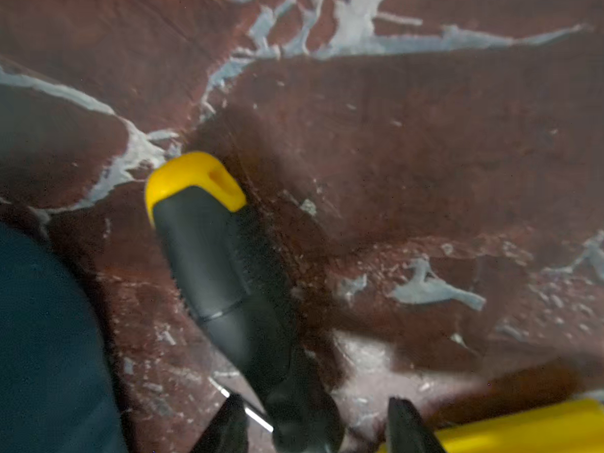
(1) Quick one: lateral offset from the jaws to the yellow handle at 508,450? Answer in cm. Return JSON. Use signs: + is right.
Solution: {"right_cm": 5.1}
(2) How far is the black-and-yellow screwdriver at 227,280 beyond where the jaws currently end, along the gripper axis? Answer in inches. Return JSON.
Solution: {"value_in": 0.3}
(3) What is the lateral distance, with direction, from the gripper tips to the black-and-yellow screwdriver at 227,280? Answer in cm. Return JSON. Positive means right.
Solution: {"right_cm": -2.2}
